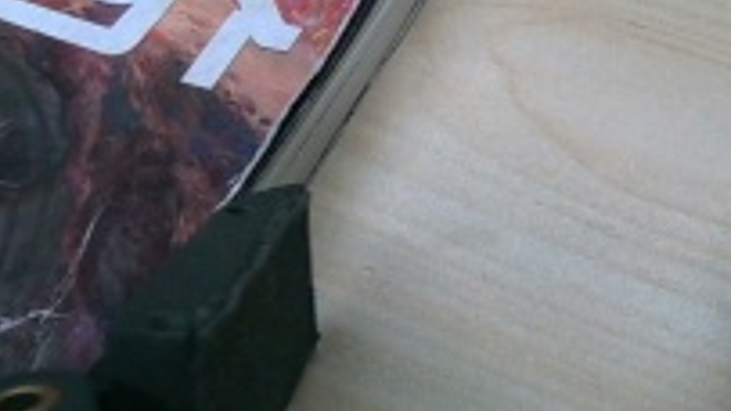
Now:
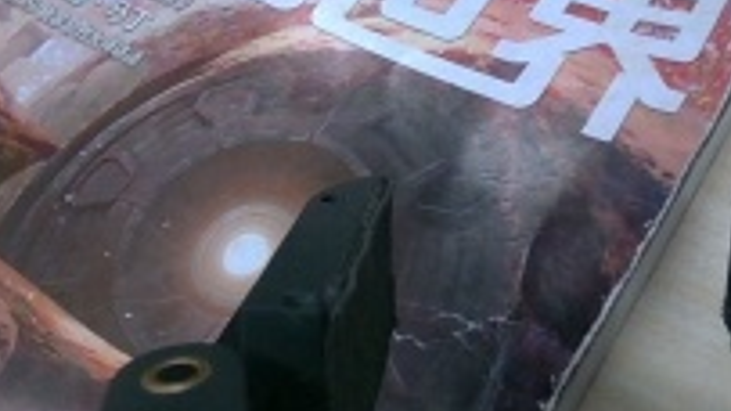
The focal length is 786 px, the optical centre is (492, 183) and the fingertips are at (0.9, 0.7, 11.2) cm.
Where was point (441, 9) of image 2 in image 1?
out of view
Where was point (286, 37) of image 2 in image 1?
out of view
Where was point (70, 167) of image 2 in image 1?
out of view
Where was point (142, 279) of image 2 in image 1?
out of view
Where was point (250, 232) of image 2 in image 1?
out of view
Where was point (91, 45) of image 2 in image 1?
out of view
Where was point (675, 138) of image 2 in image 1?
[281, 79]
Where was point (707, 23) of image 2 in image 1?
out of view
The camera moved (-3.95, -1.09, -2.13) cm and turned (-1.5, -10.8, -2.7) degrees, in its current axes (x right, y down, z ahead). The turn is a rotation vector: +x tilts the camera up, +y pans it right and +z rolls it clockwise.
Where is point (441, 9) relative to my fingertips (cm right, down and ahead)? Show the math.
Same point in image 1: out of view, so can't triangulate
Depth ≈ 16.9 cm
Right of the camera = (x - centre x) · depth / focal length = (441 - 492) · 16.9 / 786 = -1.1 cm
Down from the camera = (y - centre y) · depth / focal length = (9 - 183) · 16.9 / 786 = -3.7 cm
From the fingertips = (right, down, depth) - fingertips = (-1.1, -3.7, 16.9) - (0.9, 0.7, 11.2) = (-2.0, -4.4, 5.7) cm
Between the fingers? no
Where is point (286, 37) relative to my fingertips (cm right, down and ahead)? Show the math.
Same point in image 1: out of view, so can't triangulate
Depth ≈ 17.1 cm
Right of the camera = (x - centre x) · depth / focal length = (286 - 492) · 17.1 / 786 = -4.5 cm
Down from the camera = (y - centre y) · depth / focal length = (37 - 183) · 17.1 / 786 = -3.2 cm
From the fingertips = (right, down, depth) - fingertips = (-4.5, -3.2, 17.1) - (0.9, 0.7, 11.2) = (-5.4, -3.9, 5.9) cm
Between the fingers? no
